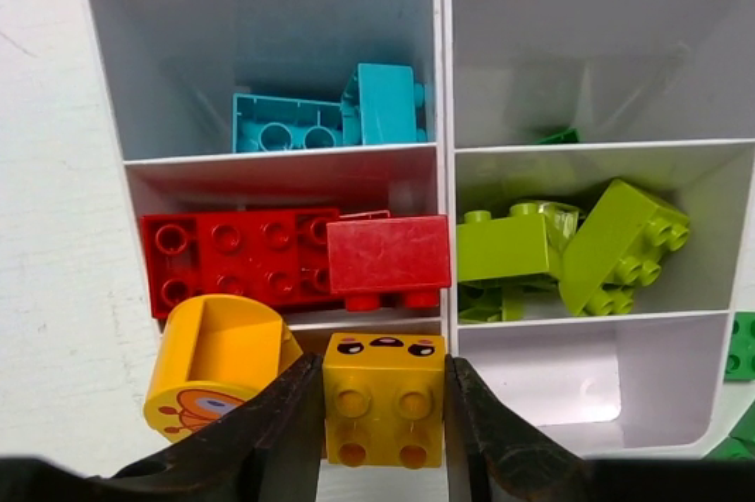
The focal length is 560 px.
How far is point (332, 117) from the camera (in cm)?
21.5
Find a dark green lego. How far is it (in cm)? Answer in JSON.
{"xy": [752, 340], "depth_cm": 25.4}
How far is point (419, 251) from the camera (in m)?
0.142
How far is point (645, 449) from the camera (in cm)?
19.9
